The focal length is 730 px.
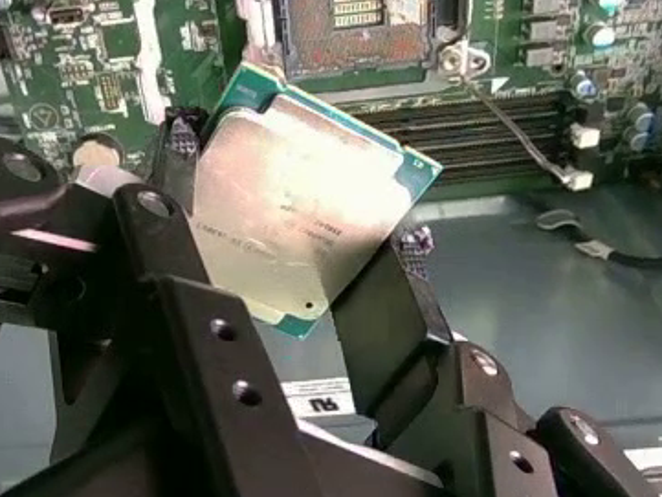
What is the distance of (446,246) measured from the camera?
0.32m

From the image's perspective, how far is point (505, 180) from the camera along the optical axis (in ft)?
1.08

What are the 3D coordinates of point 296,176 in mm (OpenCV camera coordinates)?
(-7, -14, 144)

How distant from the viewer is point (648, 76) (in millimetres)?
309

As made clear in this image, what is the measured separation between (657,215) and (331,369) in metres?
0.16

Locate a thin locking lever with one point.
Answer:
(523, 136)

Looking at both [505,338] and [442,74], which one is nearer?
[505,338]

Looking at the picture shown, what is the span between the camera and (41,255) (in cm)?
10.0

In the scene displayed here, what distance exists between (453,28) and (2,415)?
0.22 m

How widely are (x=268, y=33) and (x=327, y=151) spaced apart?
0.15 m

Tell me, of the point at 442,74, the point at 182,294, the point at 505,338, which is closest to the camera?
the point at 182,294

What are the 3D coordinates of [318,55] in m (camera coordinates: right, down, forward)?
(-0.006, -0.075, 0.286)

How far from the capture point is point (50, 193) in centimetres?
10.2

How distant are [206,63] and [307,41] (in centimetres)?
4.1

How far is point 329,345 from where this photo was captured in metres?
0.27

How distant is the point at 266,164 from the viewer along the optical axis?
141mm

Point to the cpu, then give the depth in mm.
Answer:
(294, 217), 149 mm

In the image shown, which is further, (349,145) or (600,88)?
(600,88)

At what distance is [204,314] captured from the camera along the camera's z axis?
8.9 centimetres
